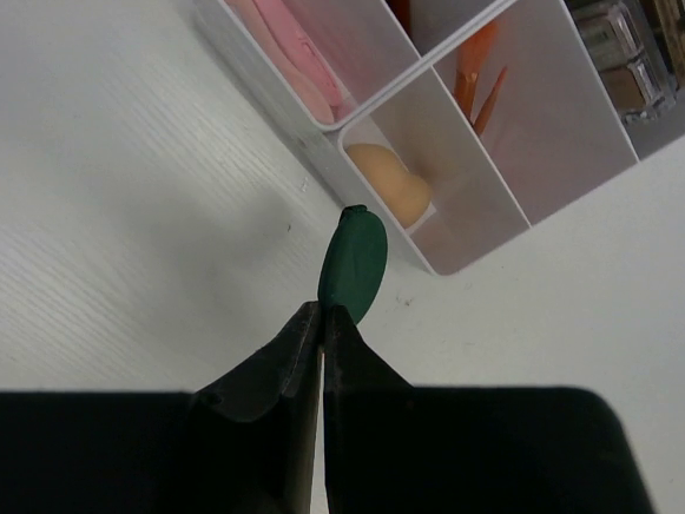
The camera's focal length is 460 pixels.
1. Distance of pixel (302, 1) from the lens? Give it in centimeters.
about 23.5 cm
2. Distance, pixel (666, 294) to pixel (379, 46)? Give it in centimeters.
about 33.5 cm
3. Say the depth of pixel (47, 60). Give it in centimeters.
about 23.1 cm
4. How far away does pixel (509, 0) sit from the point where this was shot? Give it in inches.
about 7.2 in
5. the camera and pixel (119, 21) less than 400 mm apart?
yep
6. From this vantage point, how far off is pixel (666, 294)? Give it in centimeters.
about 38.4 cm
